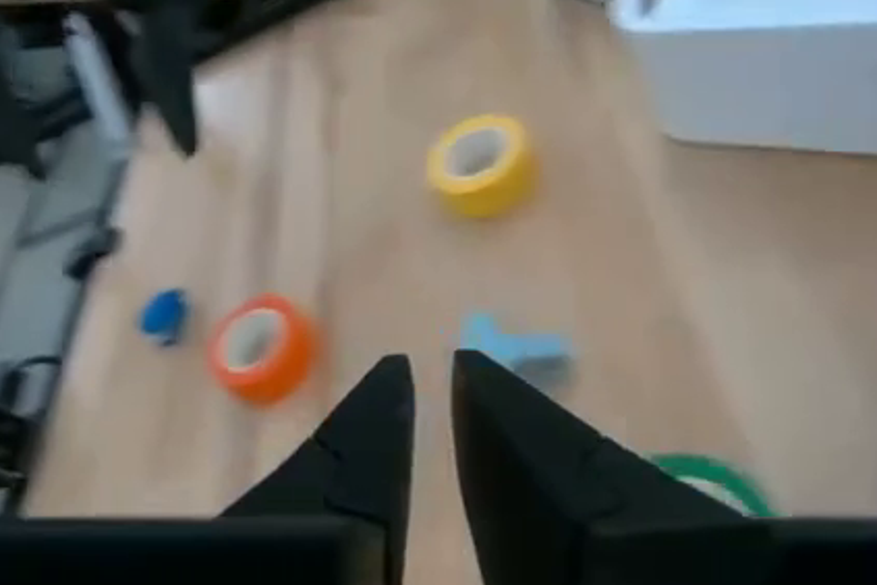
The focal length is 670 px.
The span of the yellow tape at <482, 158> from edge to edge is 5.8 cm.
